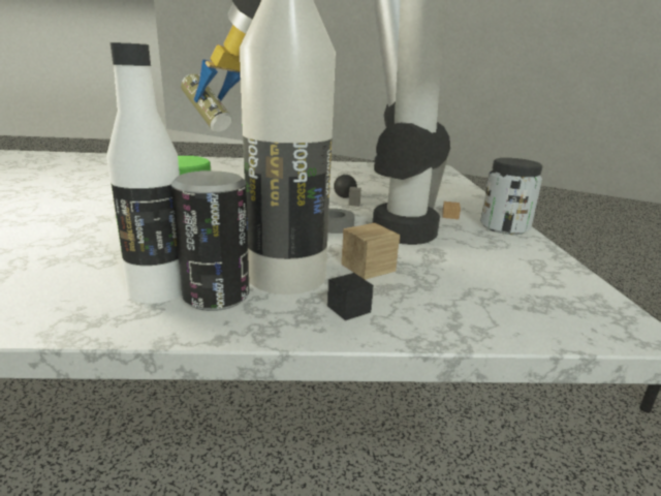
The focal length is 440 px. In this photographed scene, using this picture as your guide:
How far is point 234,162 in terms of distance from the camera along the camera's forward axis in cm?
103.5

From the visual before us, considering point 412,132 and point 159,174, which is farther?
point 412,132

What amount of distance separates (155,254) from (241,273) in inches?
3.18

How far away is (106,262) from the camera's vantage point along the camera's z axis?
1.675ft

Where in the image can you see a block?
[370,250]

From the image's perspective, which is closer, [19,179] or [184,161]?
[184,161]

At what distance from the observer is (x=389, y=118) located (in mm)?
914

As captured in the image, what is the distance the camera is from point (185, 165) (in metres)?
0.500

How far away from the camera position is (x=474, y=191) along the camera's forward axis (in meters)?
0.881

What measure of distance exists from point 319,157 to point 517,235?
14.92 inches

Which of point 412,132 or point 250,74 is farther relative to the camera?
point 412,132

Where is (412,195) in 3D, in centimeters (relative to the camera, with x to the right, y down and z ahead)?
(11.0, -7.0, 59.2)

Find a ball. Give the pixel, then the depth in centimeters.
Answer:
(344, 185), 77.2 centimeters

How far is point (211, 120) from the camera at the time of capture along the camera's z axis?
0.937m

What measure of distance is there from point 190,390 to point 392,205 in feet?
3.027

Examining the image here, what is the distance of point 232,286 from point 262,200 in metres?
0.086

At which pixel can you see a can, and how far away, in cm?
(207, 103), 94.3 cm

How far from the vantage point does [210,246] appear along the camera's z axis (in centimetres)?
39.3

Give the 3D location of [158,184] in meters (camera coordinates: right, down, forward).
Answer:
(-0.153, -0.056, 0.394)

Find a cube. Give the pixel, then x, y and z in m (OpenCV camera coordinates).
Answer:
[349,296], at (0.018, 0.044, 0.407)

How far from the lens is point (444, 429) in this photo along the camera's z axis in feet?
3.785
